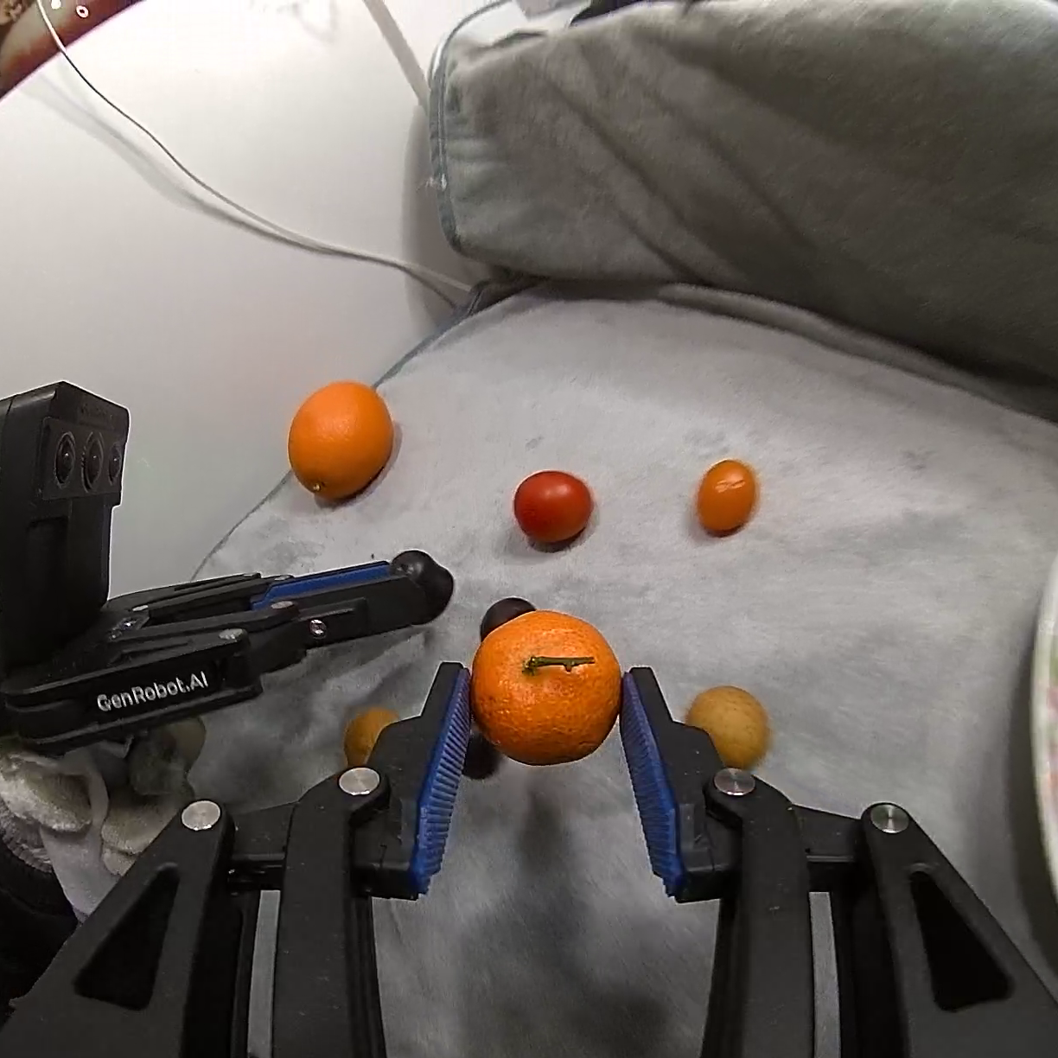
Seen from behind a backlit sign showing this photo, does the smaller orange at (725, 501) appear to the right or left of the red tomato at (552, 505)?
left
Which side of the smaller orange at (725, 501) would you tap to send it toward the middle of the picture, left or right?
right
